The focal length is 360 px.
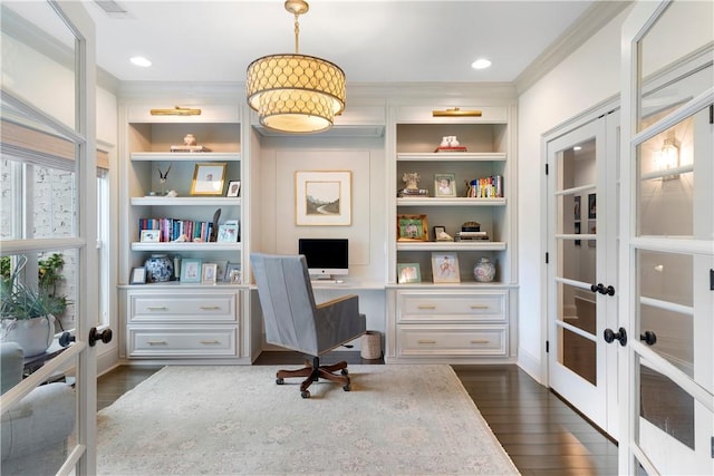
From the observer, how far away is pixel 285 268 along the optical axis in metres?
2.57

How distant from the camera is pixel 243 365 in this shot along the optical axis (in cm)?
340

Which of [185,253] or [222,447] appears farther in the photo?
[185,253]

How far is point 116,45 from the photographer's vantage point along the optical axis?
106 inches

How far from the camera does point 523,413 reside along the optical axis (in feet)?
8.20

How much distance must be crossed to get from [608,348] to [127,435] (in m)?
2.99

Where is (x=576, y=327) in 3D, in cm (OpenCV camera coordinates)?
(159, 65, 261)

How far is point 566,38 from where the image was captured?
2547 mm

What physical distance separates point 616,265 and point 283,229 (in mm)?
2913

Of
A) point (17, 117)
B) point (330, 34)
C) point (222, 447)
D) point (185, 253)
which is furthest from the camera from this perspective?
point (185, 253)

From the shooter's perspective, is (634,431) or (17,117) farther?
(634,431)

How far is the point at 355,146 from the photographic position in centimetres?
387

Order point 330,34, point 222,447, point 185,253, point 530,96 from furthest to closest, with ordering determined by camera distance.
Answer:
1. point 185,253
2. point 530,96
3. point 330,34
4. point 222,447

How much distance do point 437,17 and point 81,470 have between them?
2843 mm

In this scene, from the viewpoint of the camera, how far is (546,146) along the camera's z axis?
295 centimetres

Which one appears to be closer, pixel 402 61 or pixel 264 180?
pixel 402 61

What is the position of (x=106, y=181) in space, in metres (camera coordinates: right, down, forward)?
(-2.30, -0.52, 3.31)

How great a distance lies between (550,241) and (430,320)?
1.26 meters

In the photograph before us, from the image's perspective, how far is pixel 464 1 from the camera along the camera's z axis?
7.20 ft

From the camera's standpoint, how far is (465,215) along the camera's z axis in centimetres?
384

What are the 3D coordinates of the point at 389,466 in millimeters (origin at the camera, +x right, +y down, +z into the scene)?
(174, 1209, 1905)

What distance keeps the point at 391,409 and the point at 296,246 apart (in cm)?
197

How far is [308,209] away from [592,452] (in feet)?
9.89
